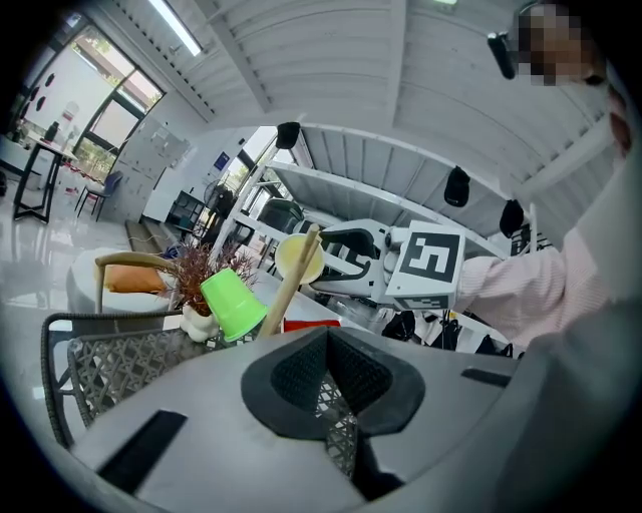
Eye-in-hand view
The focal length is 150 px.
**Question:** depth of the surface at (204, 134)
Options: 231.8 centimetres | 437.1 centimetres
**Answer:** 231.8 centimetres

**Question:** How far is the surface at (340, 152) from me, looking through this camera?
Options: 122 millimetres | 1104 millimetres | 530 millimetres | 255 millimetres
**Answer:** 1104 millimetres

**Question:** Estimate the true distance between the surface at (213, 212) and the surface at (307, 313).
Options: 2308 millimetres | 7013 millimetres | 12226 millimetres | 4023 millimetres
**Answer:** 4023 millimetres

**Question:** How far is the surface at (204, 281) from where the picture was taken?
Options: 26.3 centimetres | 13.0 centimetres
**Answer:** 26.3 centimetres

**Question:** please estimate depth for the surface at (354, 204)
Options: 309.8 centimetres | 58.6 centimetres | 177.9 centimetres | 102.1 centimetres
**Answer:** 102.1 centimetres

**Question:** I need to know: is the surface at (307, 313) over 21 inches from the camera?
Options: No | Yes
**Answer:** Yes

